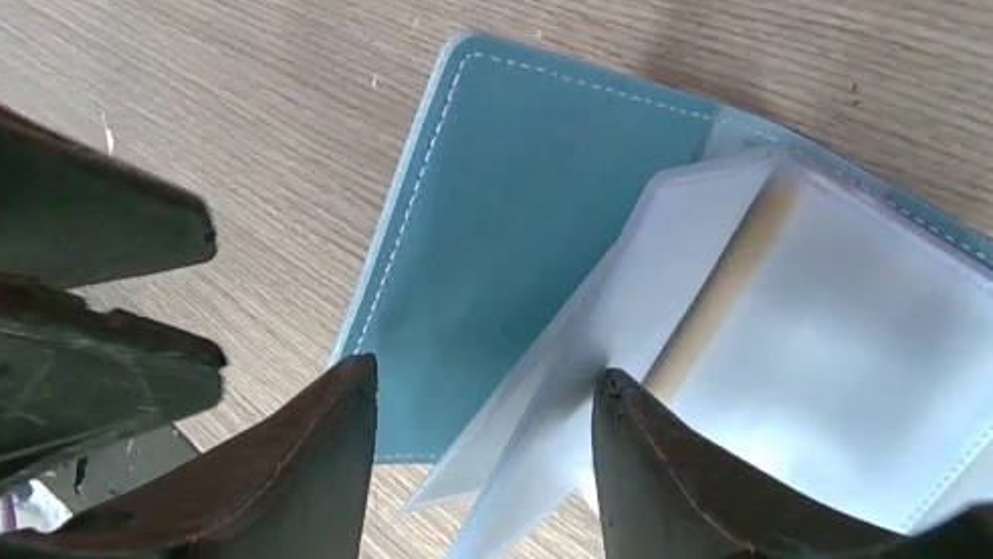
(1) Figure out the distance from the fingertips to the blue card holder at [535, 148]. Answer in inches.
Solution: ~1.7 inches
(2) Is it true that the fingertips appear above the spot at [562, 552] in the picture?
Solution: yes
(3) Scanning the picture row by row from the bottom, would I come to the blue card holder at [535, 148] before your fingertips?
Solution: no
